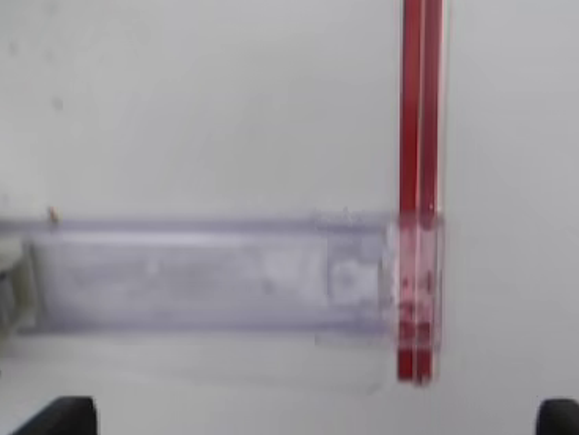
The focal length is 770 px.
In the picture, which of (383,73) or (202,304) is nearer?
(383,73)

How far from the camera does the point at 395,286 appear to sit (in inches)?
8.67

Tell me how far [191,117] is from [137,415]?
95 millimetres

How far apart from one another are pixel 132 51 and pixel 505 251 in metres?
0.116

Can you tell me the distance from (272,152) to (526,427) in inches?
4.44

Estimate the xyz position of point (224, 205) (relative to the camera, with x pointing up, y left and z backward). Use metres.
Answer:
(0.003, 0.019, -0.219)

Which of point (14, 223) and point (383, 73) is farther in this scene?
point (14, 223)

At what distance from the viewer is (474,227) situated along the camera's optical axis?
0.701ft

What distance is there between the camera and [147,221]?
0.223 m

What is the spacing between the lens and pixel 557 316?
218 mm

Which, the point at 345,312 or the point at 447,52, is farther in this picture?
the point at 345,312

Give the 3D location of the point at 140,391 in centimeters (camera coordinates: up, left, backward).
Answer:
(-5.4, 4.6, -23.8)

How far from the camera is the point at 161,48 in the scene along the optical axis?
0.209 m

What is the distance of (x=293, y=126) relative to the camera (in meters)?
0.211

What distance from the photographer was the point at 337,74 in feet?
0.677

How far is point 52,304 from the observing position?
0.762 ft

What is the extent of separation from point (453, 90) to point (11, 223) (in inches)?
5.16

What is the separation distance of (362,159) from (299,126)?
0.020 metres

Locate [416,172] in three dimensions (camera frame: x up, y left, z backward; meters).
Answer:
(0.012, -0.035, -0.211)

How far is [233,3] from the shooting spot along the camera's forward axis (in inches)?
8.05

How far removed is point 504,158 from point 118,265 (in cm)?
11.4
